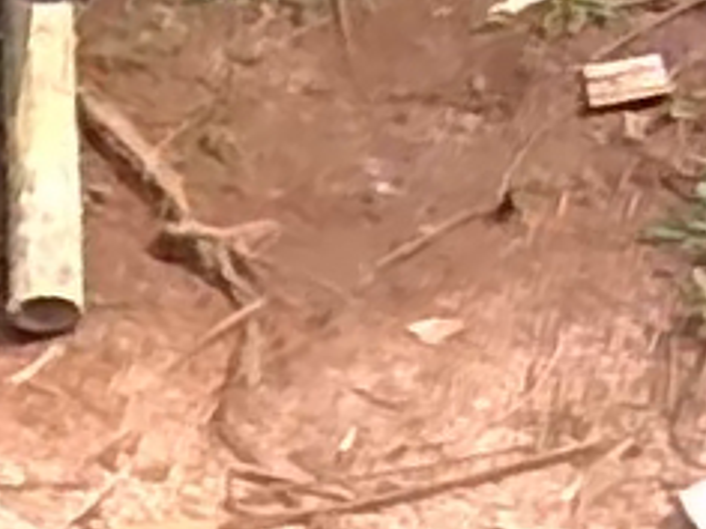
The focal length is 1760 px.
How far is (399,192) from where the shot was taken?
47.32 inches

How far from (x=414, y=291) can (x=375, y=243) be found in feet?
0.176

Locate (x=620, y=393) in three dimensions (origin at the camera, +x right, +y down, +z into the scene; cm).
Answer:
(16.2, 7.8, 105.4)

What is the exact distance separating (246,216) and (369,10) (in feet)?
0.789

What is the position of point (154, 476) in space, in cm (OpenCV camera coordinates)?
(-11.6, 12.5, 105.0)

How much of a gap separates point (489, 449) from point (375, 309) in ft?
0.455

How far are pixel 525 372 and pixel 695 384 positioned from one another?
0.341 feet

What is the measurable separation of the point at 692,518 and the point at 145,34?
59.4 centimetres

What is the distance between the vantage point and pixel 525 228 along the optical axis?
1152mm

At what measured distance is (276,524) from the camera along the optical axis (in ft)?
3.327

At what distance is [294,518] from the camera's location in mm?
1017

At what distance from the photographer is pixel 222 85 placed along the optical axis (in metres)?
1.303

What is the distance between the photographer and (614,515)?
0.986 metres

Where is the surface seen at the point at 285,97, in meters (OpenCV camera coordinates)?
(-0.049, -0.122, 1.296)

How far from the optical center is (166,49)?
1.327 m

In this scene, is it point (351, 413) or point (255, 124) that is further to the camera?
point (255, 124)

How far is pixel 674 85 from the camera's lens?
1.238 metres

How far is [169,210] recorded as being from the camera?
120.7cm

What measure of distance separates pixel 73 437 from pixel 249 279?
155mm
